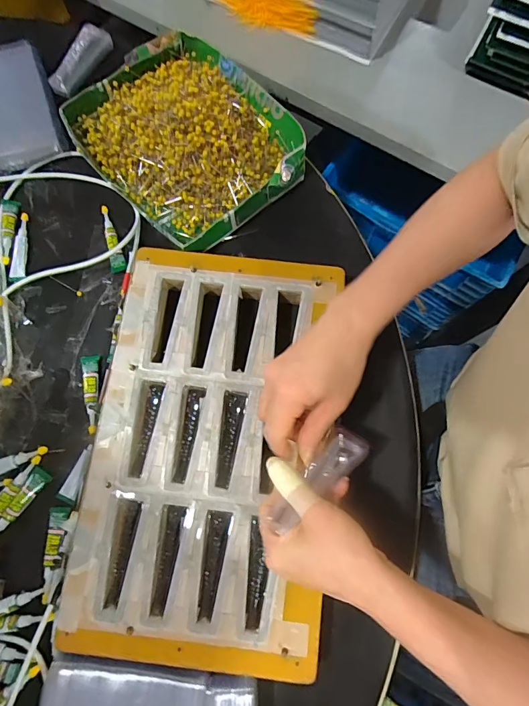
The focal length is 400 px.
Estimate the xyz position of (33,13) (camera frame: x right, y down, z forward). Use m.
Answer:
(-0.384, -0.565, 0.673)

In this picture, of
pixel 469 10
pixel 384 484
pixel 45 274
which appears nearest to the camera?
pixel 384 484

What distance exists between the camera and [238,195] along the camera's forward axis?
0.476m

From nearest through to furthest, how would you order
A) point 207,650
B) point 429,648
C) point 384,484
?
point 429,648 < point 207,650 < point 384,484

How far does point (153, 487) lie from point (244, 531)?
9.2 cm

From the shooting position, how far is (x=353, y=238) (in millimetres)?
486

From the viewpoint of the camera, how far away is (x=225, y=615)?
35.0 cm

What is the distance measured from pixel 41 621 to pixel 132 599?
0.339ft

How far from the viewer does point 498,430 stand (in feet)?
0.861

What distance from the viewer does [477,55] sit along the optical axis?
0.502m

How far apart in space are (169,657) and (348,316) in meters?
0.322

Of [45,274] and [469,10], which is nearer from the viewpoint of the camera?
[45,274]

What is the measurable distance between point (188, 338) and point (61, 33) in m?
0.514

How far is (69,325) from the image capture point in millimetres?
453

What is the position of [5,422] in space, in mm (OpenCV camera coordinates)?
(-272, 73, 425)

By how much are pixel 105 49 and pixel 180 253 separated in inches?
13.34

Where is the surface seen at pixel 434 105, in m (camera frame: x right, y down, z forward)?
(0.215, -0.312, 0.510)

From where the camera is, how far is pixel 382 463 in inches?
16.27

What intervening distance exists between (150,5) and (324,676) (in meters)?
0.826

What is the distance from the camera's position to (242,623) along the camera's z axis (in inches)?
13.53

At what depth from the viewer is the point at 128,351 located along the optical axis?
40.6cm

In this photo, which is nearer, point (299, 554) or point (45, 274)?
point (299, 554)

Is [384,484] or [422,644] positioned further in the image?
[384,484]
